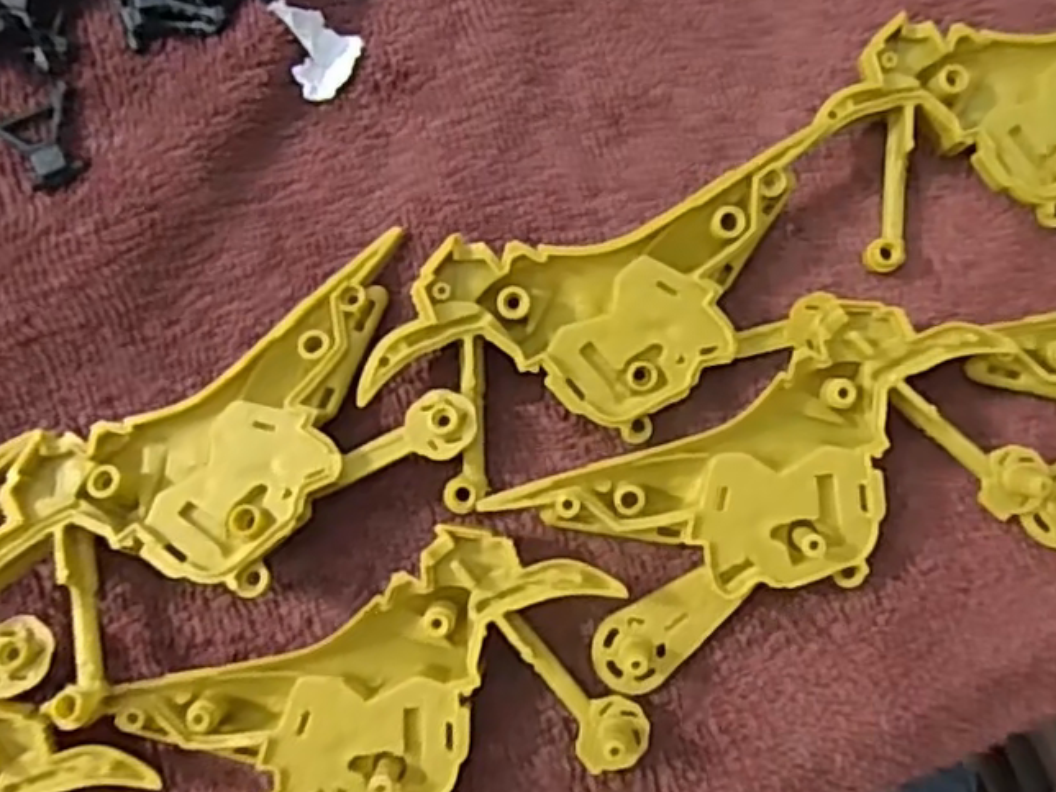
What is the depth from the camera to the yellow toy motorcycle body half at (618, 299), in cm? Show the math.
Edges: (357, 385), (781, 210)
True span across the line of sight ≈ 9.6 cm
Apparent span = √((781 − 357)² + (385 − 210)²) = 459 px
Focal length ≈ 940 px
Distance from the camera = focal length × true span ÷ apparent span = 940 × 9.6 ÷ 459 = 19.7 cm
